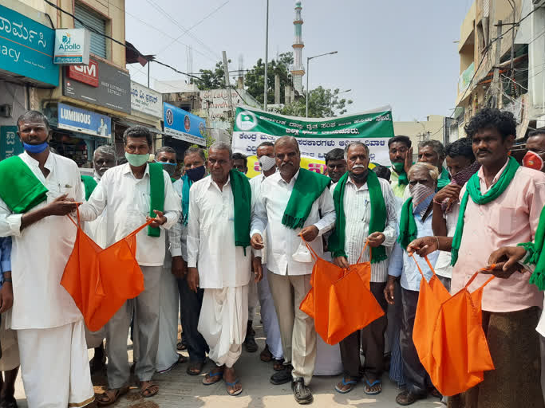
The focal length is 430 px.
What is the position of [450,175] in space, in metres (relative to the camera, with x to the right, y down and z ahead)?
(1.53, -0.24, 3.71)

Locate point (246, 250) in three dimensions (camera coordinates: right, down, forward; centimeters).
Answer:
(-24, 42, 380)

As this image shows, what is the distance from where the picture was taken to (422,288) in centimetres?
278

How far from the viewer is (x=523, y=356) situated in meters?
2.44

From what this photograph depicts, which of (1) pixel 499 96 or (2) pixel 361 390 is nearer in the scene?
(2) pixel 361 390

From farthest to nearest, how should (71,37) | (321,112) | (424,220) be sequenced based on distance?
(321,112) > (71,37) > (424,220)

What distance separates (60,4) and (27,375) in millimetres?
10758

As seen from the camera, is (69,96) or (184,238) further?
(69,96)

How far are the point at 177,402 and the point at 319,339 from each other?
1.40m

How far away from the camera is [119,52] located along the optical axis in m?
13.7

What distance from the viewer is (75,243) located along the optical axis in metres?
3.04

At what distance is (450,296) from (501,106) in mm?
15654

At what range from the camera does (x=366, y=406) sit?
3527 millimetres

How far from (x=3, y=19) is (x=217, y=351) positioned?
8750 mm

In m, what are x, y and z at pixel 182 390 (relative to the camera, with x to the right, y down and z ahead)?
(-0.81, 1.67, 3.78)

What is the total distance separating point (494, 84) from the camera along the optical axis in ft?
51.9

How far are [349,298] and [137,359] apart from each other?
1980 millimetres

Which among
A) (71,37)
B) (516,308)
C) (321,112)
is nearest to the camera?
(516,308)

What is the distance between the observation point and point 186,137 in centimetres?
1901

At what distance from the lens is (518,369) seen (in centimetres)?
245

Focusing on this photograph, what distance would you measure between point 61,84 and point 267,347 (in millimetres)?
9287

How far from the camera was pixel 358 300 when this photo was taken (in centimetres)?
345

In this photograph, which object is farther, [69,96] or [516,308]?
[69,96]
